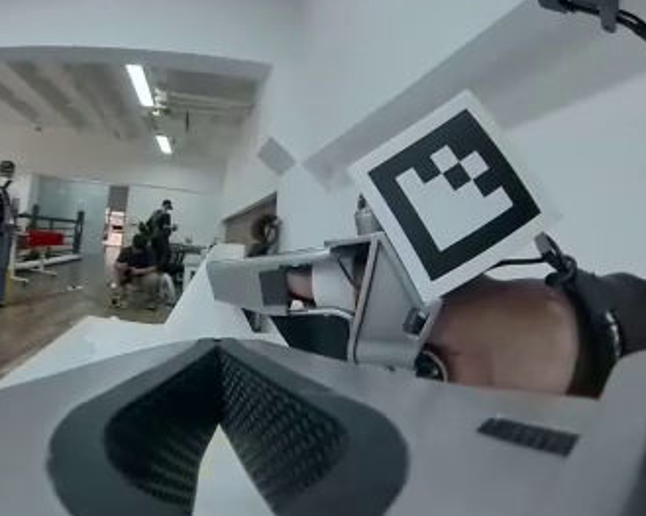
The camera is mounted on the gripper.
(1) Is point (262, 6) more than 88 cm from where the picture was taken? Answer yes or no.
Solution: yes
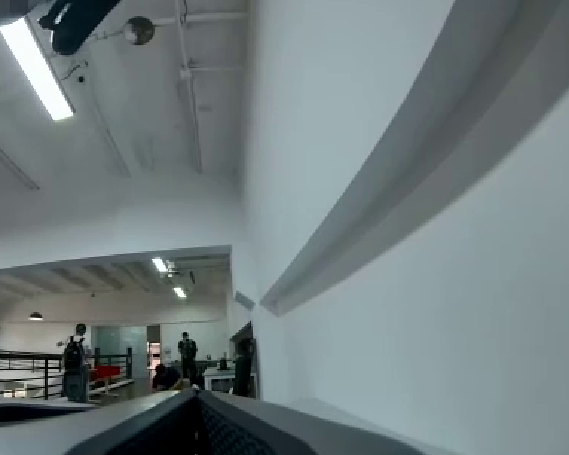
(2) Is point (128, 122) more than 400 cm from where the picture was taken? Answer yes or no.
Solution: no
